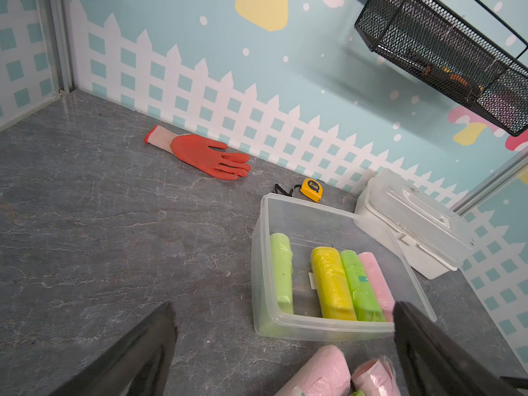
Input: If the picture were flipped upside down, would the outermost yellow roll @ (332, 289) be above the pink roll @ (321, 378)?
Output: no
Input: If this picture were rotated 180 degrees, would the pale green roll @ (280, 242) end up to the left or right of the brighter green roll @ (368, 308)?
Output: right
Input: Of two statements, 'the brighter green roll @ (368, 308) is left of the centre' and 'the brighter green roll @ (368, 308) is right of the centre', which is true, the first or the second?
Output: the second
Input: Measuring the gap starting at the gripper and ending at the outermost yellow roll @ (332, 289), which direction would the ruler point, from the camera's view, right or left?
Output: right
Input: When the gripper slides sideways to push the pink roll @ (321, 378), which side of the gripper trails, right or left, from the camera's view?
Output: left
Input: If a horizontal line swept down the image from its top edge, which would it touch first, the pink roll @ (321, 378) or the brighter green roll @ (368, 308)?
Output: the brighter green roll
